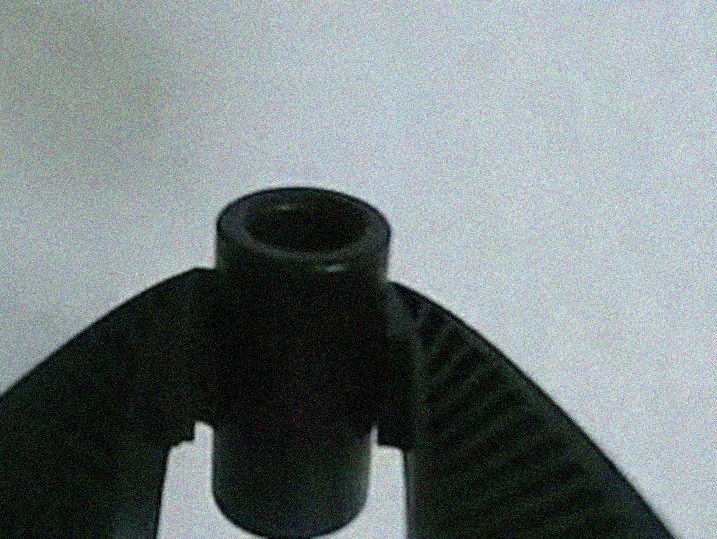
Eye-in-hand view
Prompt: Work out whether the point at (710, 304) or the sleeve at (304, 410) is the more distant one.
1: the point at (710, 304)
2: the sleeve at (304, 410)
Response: 1

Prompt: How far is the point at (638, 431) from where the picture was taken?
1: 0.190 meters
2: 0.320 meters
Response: 1

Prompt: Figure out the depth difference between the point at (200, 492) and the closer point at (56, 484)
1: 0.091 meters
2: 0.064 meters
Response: 1

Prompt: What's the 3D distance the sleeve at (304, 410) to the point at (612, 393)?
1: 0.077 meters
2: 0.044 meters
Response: 1

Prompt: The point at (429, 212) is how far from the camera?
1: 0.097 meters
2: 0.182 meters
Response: 2

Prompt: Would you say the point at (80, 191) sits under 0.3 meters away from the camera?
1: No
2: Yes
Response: 2

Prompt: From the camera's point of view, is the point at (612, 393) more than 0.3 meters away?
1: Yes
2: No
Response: 2

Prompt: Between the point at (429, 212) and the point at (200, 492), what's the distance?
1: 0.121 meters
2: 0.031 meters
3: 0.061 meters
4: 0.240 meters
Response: 3

